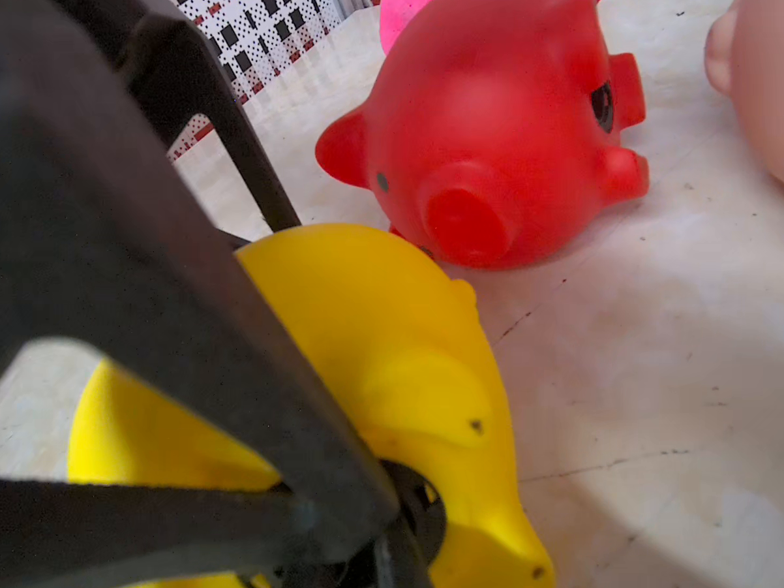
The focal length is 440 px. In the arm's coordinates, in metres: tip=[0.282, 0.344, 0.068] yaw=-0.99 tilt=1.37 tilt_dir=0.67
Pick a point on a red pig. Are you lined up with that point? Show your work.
Red pig: at (482, 147)
Where the gripper would land, going straight down: (352, 541)
Gap right in the image ≈ 0.057 m
Gap up in the image ≈ 0.101 m
Image right, in the arm's axes = (cos(yaw), sin(yaw)) = (cos(-0.99), sin(-0.99)) = (0.549, -0.836)
Image up, in the arm's axes = (-sin(yaw), cos(yaw)) = (0.836, 0.549)
Move = gap right * image right + gap up * image up = 0.057 * (0.549, -0.836) + 0.101 * (0.836, 0.549) = (0.116, 0.008) m
Goal = tip + move = (0.282, 0.344) + (0.116, 0.008) = (0.398, 0.352) m
Distance to move = sqrt(0.116^2 + 0.008^2) = 0.116 m
Lined up (within 0.02 m)? 0.116 >= 0.02, so no
